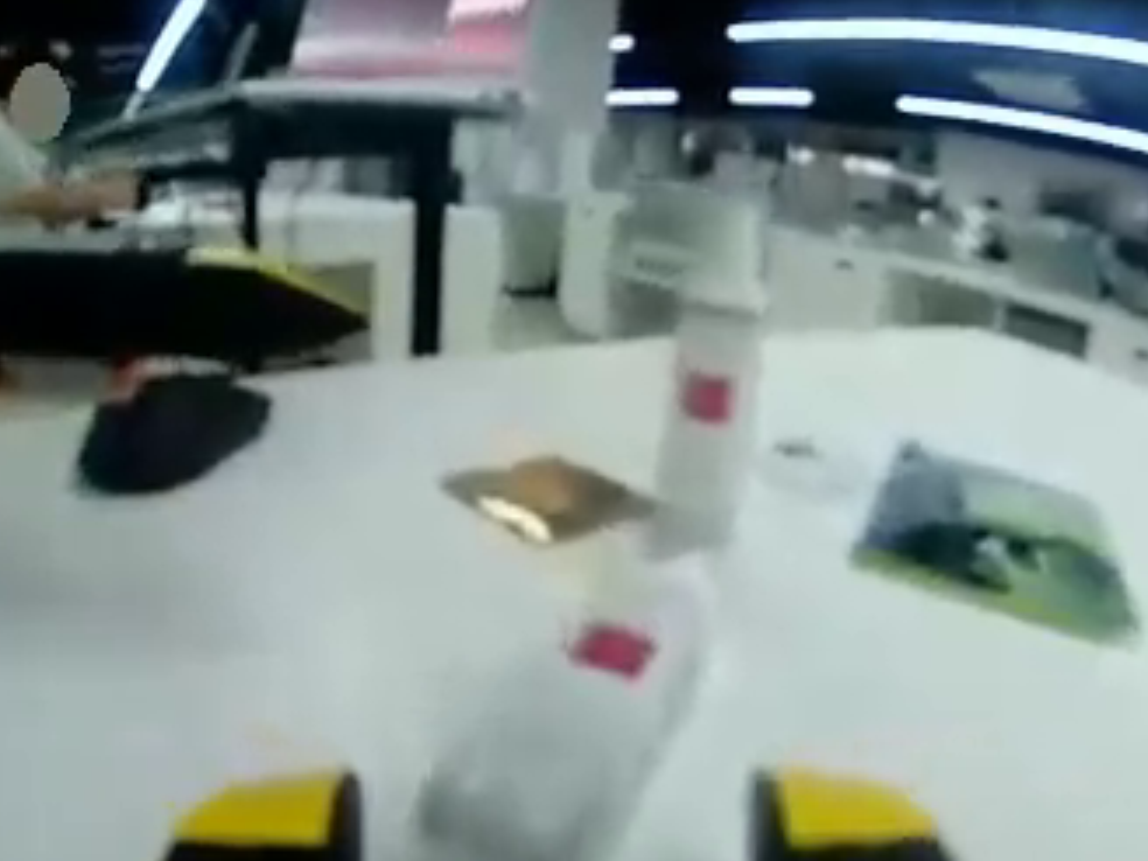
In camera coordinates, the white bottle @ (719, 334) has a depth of 22.9 cm.
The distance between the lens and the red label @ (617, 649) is 14.4 cm.
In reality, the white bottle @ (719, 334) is 2.8 cm wide.
